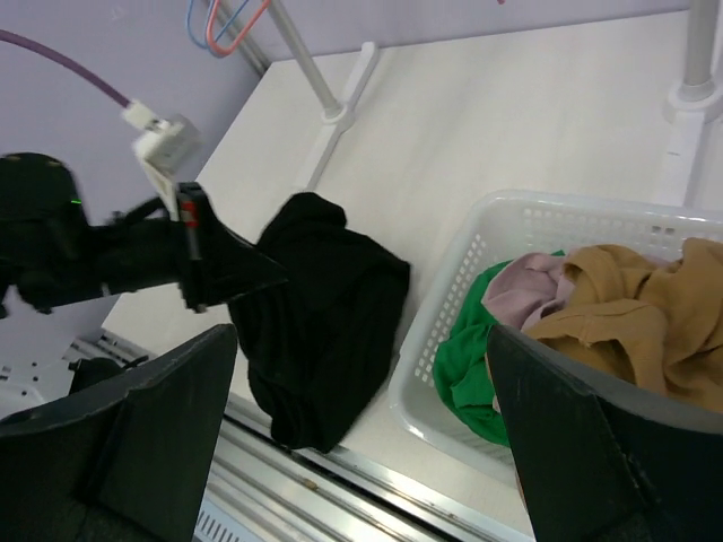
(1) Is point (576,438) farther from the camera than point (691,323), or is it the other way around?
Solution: Point (691,323)
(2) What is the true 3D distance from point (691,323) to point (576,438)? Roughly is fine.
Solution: 273 millimeters
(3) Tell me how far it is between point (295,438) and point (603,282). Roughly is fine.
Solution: 371 millimeters
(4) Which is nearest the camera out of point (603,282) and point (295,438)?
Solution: Point (603,282)
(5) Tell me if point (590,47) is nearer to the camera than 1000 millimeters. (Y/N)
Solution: Y
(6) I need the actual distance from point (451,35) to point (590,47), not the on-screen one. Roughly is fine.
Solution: 250 millimeters
